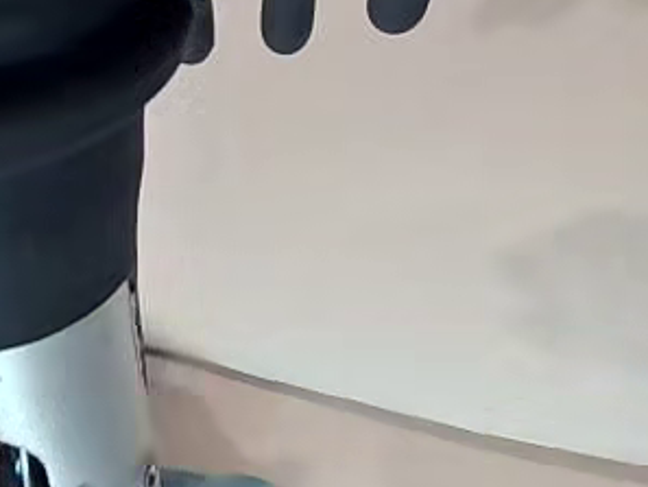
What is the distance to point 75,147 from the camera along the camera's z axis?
0.052 metres

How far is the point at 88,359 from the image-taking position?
6.7 cm

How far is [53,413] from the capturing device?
6.7cm

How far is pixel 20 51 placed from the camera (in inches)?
1.90

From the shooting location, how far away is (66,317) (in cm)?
6.3

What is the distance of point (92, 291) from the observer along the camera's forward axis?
65 millimetres

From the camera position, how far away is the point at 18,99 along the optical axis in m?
0.048

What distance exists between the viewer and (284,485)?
0.421 metres
